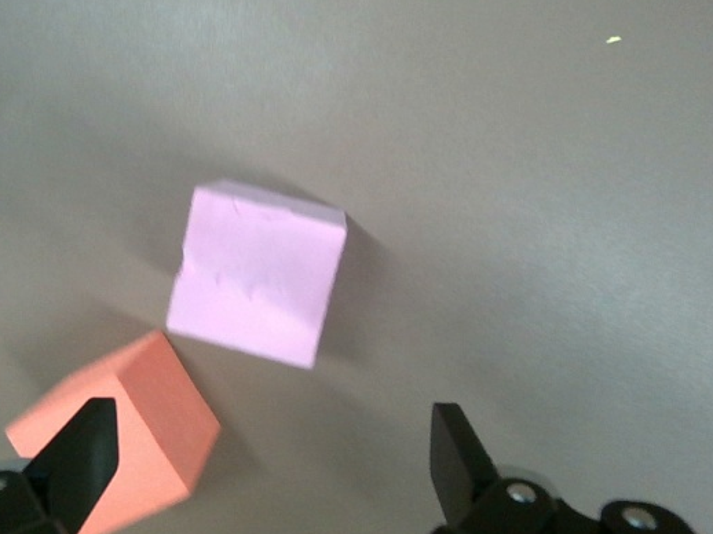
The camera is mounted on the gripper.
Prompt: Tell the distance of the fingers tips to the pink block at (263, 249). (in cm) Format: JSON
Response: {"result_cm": 7.2}

